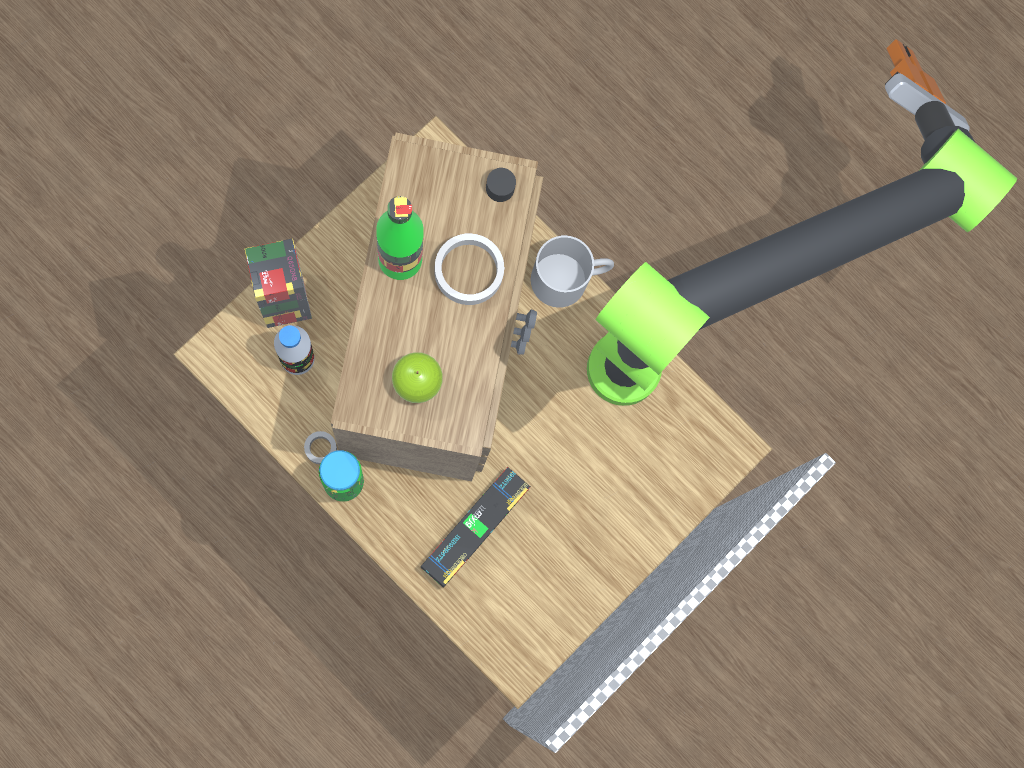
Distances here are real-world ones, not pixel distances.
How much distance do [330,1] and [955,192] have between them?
1.786m

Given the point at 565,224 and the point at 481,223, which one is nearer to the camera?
the point at 481,223

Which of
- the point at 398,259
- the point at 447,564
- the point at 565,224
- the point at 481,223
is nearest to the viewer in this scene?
the point at 398,259

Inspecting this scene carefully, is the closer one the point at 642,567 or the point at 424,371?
the point at 424,371

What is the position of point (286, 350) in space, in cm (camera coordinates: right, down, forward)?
(-32.3, -4.8, 214.4)

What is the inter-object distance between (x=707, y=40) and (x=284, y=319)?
140.8cm

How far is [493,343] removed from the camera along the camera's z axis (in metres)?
2.021

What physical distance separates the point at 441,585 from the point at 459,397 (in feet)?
1.153

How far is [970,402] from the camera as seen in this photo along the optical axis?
3.133 metres

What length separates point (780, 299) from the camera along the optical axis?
314.5 cm

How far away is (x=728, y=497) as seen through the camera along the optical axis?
3.060 m

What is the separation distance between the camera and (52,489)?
9.733ft

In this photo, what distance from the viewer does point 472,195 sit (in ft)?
6.747

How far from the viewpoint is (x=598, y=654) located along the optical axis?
244.5 centimetres

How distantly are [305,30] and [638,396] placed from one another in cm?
135.1

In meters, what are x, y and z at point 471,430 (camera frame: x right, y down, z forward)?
(-0.054, 0.062, 1.997)

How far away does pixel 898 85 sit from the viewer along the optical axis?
1899mm

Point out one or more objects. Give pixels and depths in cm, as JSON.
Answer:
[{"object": "bottle", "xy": [294, 349], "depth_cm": 214.2}]
